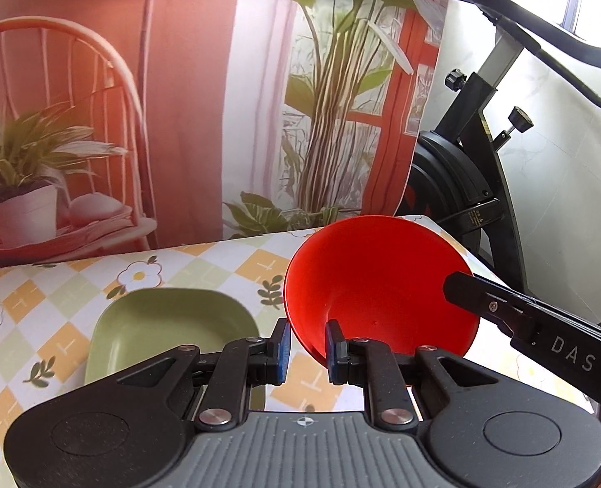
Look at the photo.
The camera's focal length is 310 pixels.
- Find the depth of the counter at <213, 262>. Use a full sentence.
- The counter at <213, 262> is at a depth of 368 millimetres.
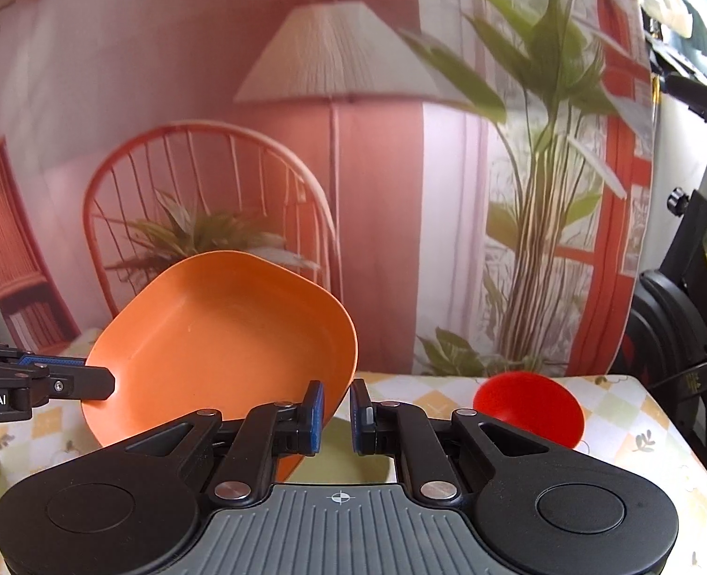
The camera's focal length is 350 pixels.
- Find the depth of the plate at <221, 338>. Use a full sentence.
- The plate at <221, 338> is at a depth of 191 millimetres.
